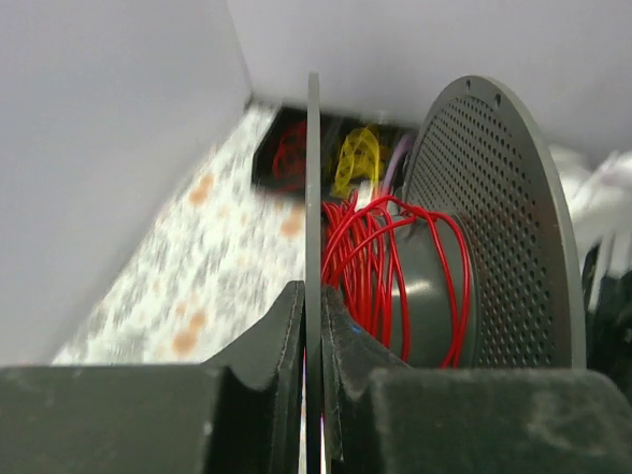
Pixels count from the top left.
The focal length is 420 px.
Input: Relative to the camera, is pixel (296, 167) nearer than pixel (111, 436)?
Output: No.
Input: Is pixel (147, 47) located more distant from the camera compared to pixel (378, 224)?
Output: Yes.
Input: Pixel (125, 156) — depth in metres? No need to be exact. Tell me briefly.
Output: About 0.69 m.
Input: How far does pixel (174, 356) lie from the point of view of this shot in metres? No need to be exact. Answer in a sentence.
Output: It's about 0.65 m away.
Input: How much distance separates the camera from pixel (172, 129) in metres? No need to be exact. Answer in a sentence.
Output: The camera is 0.77 m from pixel (172, 129).
